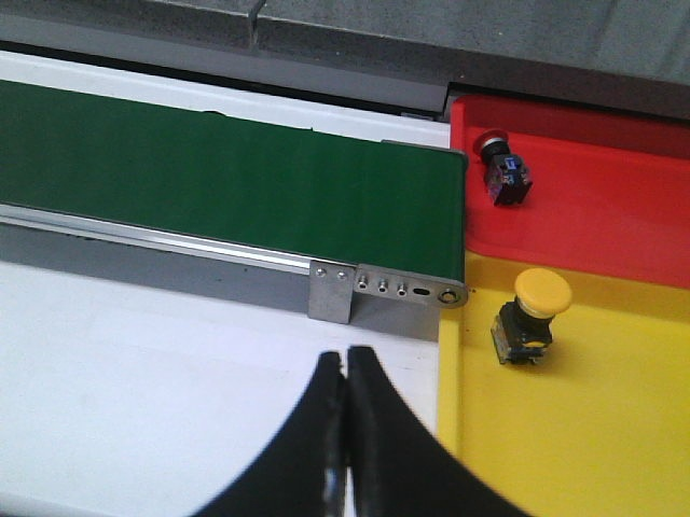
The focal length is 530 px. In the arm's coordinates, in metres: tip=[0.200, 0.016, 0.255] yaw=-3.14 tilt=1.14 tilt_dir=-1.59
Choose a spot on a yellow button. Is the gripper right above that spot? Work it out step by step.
Yellow button: at (532, 310)
Where the gripper would land: below the picture
Error right in the picture ≈ 0.130 m
Error up in the picture ≈ 0.162 m
Picture right, in the arm's axes = (cos(yaw), sin(yaw)) = (cos(-3.14), sin(-3.14)) = (-1.000, -0.002)
Picture up, in the arm's axes = (-sin(yaw), cos(yaw)) = (0.002, -1.000)
Move = error right × picture right + error up × picture up = 0.130 × (-1.000, -0.002) + 0.162 × (0.002, -1.000) = (-0.130, -0.162) m
Target = tip + move = (0.200, 0.016) + (-0.130, -0.162) = (0.070, -0.146) m
Distance to move = √((-0.130)² + (-0.162)²) = 0.208 m
Lined up (within 0.02 m)? 0.208 ≥ 0.02, so no
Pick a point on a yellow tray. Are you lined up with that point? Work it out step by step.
Yellow tray: at (604, 419)
Where the gripper would land: below the picture
Error right in the picture ≈ 0.191 m
Error up in the picture ≈ 0.122 m
Picture right, in the arm's axes = (cos(yaw), sin(yaw)) = (cos(-3.14), sin(-3.14)) = (-1.000, -0.002)
Picture up, in the arm's axes = (-sin(yaw), cos(yaw)) = (0.002, -1.000)
Move = error right × picture right + error up × picture up = 0.191 × (-1.000, -0.002) + 0.122 × (0.002, -1.000) = (-0.191, -0.122) m
Target = tip + move = (0.200, 0.016) + (-0.191, -0.122) = (0.009, -0.106) m
Distance to move = √((-0.191)² + (-0.122)²) = 0.227 m
Lined up (within 0.02 m)? 0.227 ≥ 0.02, so no
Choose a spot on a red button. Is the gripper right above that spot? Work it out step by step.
Red button: at (502, 167)
Where the gripper would land: below the picture
Error right in the picture ≈ 0.159 m
Error up in the picture ≈ 0.357 m
Picture right, in the arm's axes = (cos(yaw), sin(yaw)) = (cos(-3.14), sin(-3.14)) = (-1.000, -0.002)
Picture up, in the arm's axes = (-sin(yaw), cos(yaw)) = (0.002, -1.000)
Move = error right × picture right + error up × picture up = 0.159 × (-1.000, -0.002) + 0.357 × (0.002, -1.000) = (-0.158, -0.357) m
Target = tip + move = (0.200, 0.016) + (-0.158, -0.357) = (0.042, -0.341) m
Distance to move = √((-0.158)² + (-0.357)²) = 0.390 m
Lined up (within 0.02 m)? 0.390 ≥ 0.02, so no
